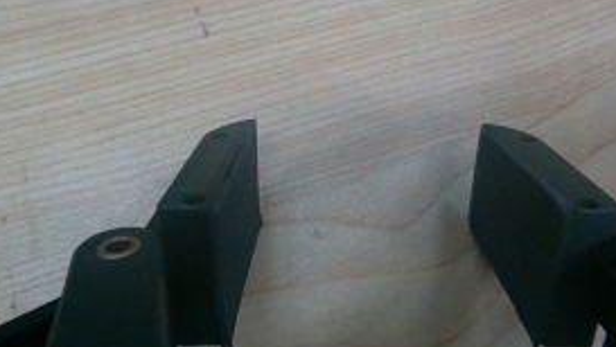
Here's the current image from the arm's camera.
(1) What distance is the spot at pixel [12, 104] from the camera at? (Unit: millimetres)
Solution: 127 millimetres
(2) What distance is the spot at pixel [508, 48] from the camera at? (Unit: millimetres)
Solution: 131 millimetres
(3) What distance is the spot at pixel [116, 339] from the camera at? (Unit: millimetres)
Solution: 52 millimetres
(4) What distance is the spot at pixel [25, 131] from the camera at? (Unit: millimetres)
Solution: 123 millimetres
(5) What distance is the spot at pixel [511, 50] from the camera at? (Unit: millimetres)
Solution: 130 millimetres
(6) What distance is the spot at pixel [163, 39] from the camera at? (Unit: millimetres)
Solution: 135 millimetres
